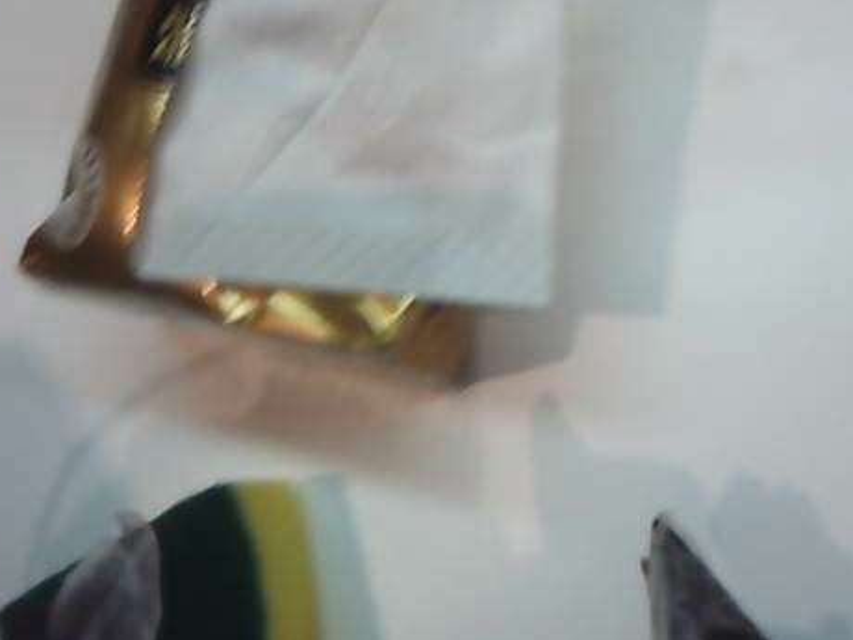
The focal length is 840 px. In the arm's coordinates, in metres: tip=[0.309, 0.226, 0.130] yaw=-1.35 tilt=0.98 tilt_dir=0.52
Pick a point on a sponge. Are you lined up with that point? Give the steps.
Sponge: at (232, 576)
Going straight down, the gripper lands at: (633, 530)
Gap right in the picture ≈ -0.081 m
Gap up in the picture ≈ -0.012 m
Picture right, in the arm's axes = (cos(yaw), sin(yaw)) = (cos(-1.35), sin(-1.35)) = (0.219, -0.976)
Picture up, in the arm's axes = (-sin(yaw), cos(yaw)) = (0.976, 0.219)
Move = gap right * picture right + gap up * picture up = -0.081 * (0.219, -0.976) + (-0.012) * (0.976, 0.219) = (-0.029, 0.076) m
Goal = tip + move = (0.309, 0.226) + (-0.029, 0.076) = (0.280, 0.302) m
Distance to move = sqrt((-0.029)^2 + 0.076^2) = 0.081 m
Lined up (within 0.02 m)? 0.081 >= 0.02, so no
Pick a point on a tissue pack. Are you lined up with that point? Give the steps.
Tissue pack: at (366, 54)
Going straight down, the gripper lands at: (633, 530)
Gap right in the picture ≈ -0.035 m
Gap up in the picture ≈ 0.089 m
Picture right, in the arm's axes = (cos(yaw), sin(yaw)) = (cos(-1.35), sin(-1.35)) = (0.219, -0.976)
Picture up, in the arm's axes = (-sin(yaw), cos(yaw)) = (0.976, 0.219)
Move = gap right * picture right + gap up * picture up = -0.035 * (0.219, -0.976) + 0.089 * (0.976, 0.219) = (0.079, 0.054) m
Goal = tip + move = (0.309, 0.226) + (0.079, 0.054) = (0.388, 0.280) m
Distance to move = sqrt(0.079^2 + 0.054^2) = 0.096 m
Lined up (within 0.02 m)? 0.096 >= 0.02, so no
